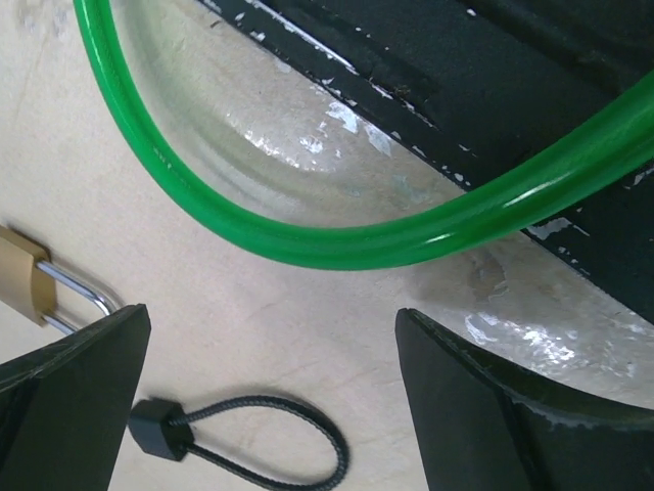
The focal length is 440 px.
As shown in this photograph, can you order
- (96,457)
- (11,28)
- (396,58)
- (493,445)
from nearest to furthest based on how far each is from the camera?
1. (493,445)
2. (96,457)
3. (396,58)
4. (11,28)

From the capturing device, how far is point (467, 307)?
0.154 metres

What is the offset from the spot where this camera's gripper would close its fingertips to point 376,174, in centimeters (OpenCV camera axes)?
(3.5, -5.0, 0.3)

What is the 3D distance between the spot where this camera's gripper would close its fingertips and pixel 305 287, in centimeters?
3.6

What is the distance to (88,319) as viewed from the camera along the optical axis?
26.0 centimetres

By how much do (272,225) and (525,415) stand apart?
101 mm

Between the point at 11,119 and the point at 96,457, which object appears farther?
the point at 11,119

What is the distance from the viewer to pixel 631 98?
9.4cm

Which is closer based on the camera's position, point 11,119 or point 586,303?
point 586,303

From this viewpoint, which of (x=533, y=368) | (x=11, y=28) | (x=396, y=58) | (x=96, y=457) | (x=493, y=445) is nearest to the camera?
(x=493, y=445)

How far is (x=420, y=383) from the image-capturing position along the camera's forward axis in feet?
0.404

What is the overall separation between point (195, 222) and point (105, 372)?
0.094m

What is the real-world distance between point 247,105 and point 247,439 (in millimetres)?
173

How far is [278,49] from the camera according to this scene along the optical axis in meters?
0.146

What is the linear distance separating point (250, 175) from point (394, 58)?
0.230 feet

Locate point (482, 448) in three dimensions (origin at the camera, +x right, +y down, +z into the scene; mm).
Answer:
(30, 39, 85)

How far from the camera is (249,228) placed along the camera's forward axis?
0.502 feet

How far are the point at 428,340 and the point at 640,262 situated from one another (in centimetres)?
6.2

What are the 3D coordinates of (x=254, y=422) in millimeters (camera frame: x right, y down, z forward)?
(-38, 93, 226)

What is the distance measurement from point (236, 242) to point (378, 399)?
0.090m

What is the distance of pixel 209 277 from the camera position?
202 millimetres

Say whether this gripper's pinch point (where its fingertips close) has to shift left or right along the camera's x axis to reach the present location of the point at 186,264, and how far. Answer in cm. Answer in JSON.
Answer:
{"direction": "left", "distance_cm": 4.9}

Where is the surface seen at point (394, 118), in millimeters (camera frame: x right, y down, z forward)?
(21, -39, 138)

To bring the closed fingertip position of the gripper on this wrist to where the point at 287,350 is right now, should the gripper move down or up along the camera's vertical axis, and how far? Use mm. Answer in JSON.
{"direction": "down", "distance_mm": 22}

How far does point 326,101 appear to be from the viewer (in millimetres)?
149

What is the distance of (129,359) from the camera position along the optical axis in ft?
0.416

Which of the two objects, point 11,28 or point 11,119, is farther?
point 11,119
